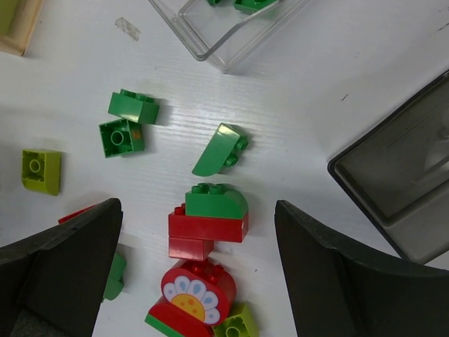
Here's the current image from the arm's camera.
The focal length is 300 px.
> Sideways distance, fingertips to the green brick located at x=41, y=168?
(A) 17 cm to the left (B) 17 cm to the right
(A) 17 cm to the left
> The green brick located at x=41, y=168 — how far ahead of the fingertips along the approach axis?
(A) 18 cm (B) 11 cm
(B) 11 cm
